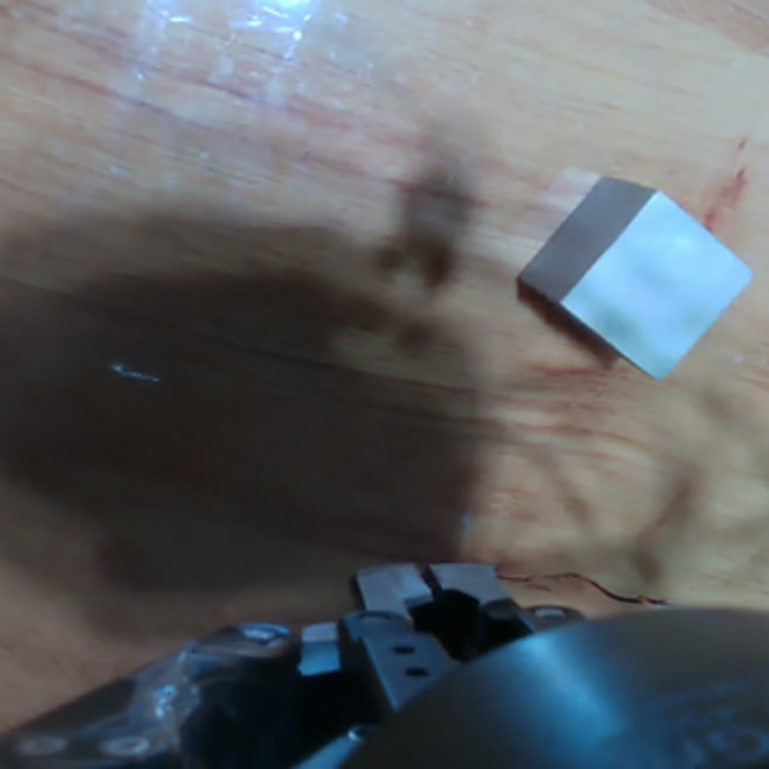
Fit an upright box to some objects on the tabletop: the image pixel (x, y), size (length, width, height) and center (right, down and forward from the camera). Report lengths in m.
silver metal cube: [632, 265]; [0.054, 0.051, 0.049]; [0.087, -0.042, 0.406] m

